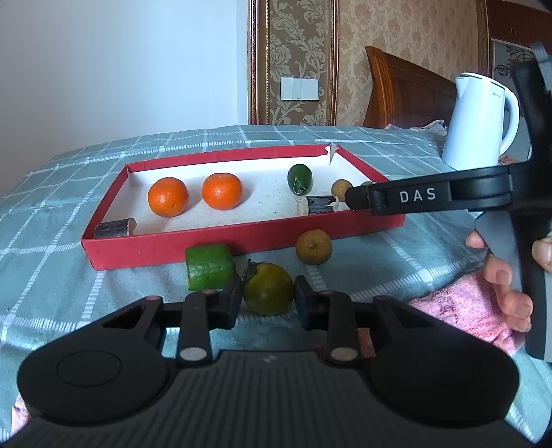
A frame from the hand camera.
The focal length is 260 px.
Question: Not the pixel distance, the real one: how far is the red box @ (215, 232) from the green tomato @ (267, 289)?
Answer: 2.6 inches or so.

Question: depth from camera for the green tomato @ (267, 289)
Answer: It's roughly 5.6 inches from the lens.

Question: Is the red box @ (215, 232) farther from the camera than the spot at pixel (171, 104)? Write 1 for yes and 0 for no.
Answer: 0

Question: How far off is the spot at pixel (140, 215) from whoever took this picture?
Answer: That's 10.1 inches.

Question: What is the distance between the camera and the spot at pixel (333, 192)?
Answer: About 11.3 inches from the camera.

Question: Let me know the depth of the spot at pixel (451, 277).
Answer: Close to 7.1 inches.

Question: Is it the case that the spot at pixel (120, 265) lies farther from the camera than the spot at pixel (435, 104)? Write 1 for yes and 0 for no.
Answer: 0

